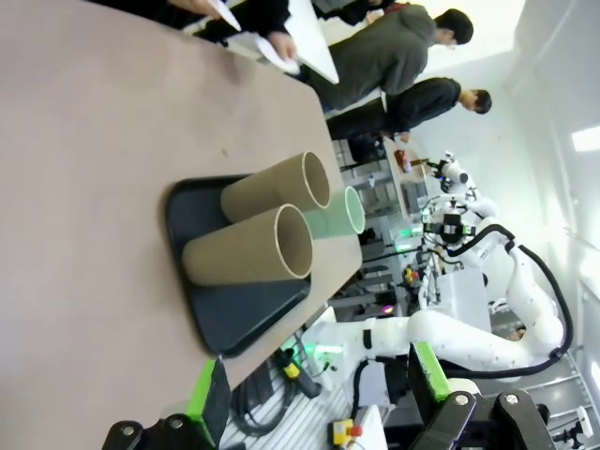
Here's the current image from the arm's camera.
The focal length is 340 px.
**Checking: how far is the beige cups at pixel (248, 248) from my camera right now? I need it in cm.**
About 35.0 cm.

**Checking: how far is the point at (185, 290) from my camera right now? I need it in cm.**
About 40.5 cm.

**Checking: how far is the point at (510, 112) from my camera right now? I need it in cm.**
About 392.0 cm.

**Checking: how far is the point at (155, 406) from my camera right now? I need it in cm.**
About 32.3 cm.

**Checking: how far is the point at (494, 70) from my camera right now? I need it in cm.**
About 371.4 cm.

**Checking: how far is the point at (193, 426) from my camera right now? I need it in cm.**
About 9.1 cm.

